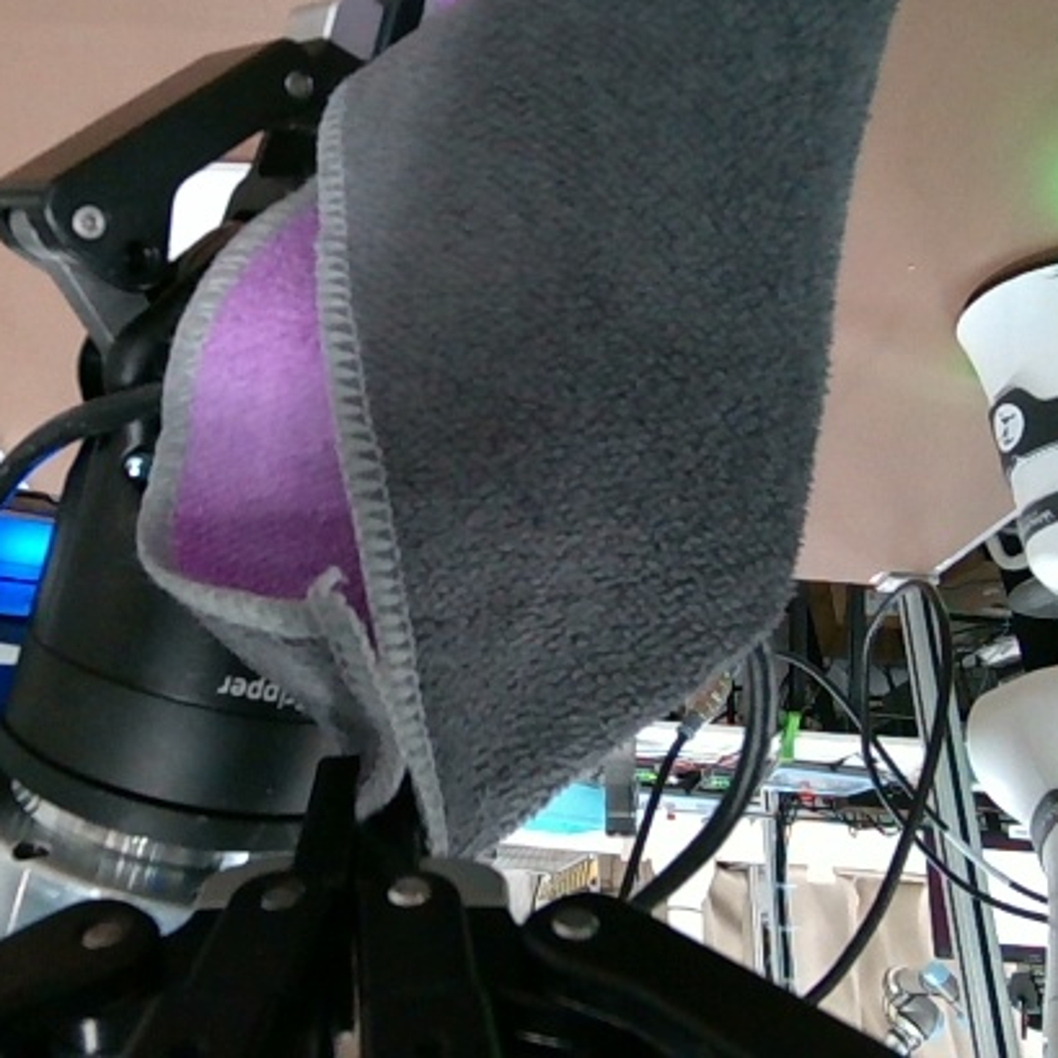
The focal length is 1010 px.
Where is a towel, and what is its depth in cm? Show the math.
Pixel: (614, 334)
Edges: (224, 251), (829, 363)
Apparent size = sqrt((829 - 224)^2 + (363 - 251)^2) = 615 px
Actual size ≈ 8.6 cm
Depth = focal length * actual size / apparent size = 1010 * 8.6 / 615 = 14.1 cm
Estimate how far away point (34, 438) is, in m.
0.188
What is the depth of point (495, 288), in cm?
12.9
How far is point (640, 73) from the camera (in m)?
0.132
